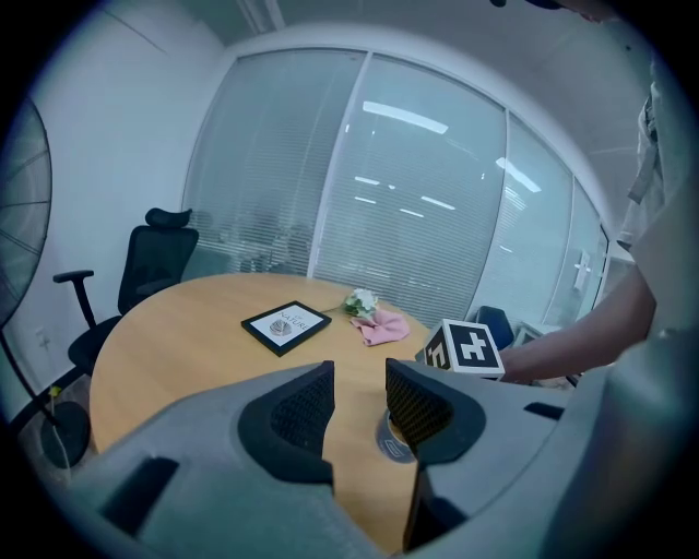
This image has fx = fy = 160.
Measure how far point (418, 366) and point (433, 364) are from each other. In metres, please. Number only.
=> 0.096
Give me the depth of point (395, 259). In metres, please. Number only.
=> 0.896
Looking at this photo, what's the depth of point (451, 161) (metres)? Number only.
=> 0.751
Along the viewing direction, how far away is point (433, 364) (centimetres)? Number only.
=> 16.5
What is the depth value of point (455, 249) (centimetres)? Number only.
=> 88.0
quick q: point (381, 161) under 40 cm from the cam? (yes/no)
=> No
